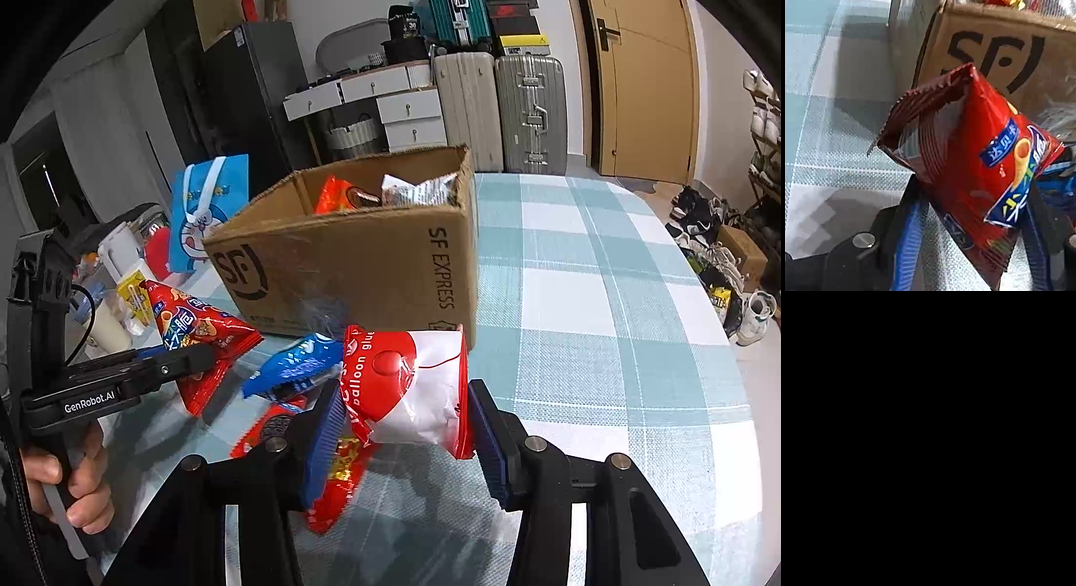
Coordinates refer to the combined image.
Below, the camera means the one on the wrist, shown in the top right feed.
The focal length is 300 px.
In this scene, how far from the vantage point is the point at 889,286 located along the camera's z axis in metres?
0.072

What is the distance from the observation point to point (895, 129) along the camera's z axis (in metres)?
0.115

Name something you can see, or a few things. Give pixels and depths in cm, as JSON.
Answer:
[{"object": "red snack bag", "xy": [977, 161], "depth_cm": 9.5}, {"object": "cardboard box", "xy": [1050, 74], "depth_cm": 19.1}]

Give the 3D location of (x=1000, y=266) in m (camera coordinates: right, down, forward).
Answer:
(0.025, 0.046, 0.104)

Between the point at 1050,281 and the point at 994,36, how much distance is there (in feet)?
0.444

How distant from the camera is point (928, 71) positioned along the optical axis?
0.177 meters

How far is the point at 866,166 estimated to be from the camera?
227mm

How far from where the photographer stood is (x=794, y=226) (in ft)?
0.615

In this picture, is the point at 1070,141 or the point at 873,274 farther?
the point at 1070,141

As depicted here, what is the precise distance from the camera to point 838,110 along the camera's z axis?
25.1 centimetres

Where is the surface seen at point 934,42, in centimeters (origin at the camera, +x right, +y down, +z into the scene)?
(0.2, -5.7, 16.1)

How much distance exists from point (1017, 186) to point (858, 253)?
0.054m

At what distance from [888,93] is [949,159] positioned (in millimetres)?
189

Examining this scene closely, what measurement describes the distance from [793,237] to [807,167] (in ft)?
0.182

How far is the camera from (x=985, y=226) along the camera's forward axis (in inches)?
3.95

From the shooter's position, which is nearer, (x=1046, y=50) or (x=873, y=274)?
(x=873, y=274)

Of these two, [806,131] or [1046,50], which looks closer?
[1046,50]

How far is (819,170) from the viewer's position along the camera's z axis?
0.709ft
